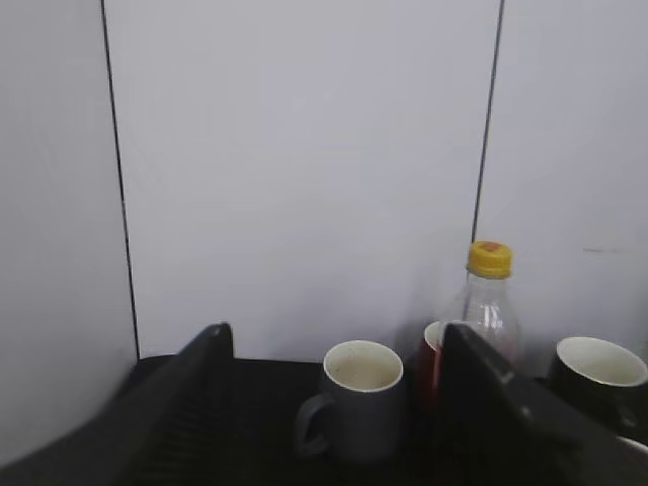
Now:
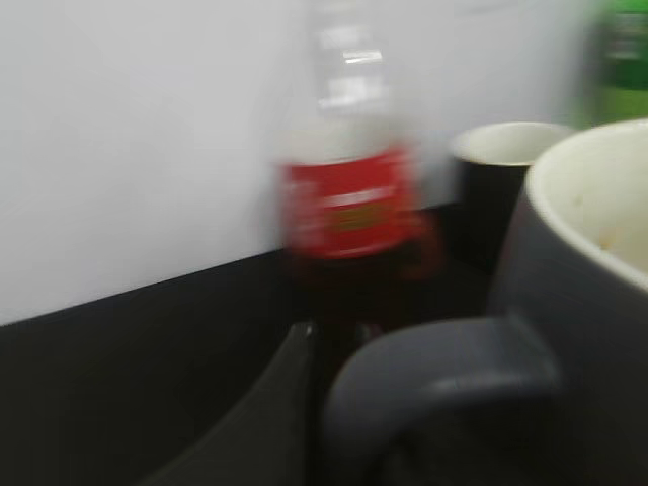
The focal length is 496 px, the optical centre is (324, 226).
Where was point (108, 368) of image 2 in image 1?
[268, 414]
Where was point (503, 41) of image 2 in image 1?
[587, 274]
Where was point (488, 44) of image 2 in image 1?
[575, 273]
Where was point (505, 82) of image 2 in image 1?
[583, 301]
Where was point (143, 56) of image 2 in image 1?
[345, 230]
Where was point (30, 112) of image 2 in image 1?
[271, 245]
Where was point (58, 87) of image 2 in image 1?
[292, 236]
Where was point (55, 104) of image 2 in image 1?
[286, 244]
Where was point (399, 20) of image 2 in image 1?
[512, 245]
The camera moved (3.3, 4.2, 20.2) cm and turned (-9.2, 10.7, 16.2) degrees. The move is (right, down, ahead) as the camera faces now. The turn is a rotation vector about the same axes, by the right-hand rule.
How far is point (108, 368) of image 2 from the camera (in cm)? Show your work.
Match in image 1: (268, 414)
Lens distortion: small
With the camera's turn undone = (268, 414) rotated by (9.2, -10.7, -16.2) degrees = (221, 353)
Disparity in x = 221 - 108 = 113 px
Pixels from centre = 221 - 324 = -103 px
Depth = (focal length * move right - pixels from centre * move ahead) / disparity = (496 * 3.3 - (-103) * 20.2) / 113 = (1636.8 - (-2080.6)) / 113 = 3717.4 / 113 = 32.9 cm
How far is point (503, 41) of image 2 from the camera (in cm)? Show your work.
Match in image 1: (587, 274)
Lens distortion: small
With the camera's turn undone = (587, 274) rotated by (9.2, -10.7, -16.2) degrees = (472, 137)
Disparity in y = 137 - 41 = 96 px
Pixels from centre = 137 - 226 = -89 px
Depth = (focal length * move down - pixels from centre * move ahead) / disparity = (496 * 4.2 - (-89) * 20.2) / 96 = (2083.2 - (-1797.8)) / 96 = 3881 / 96 = 40.4 cm
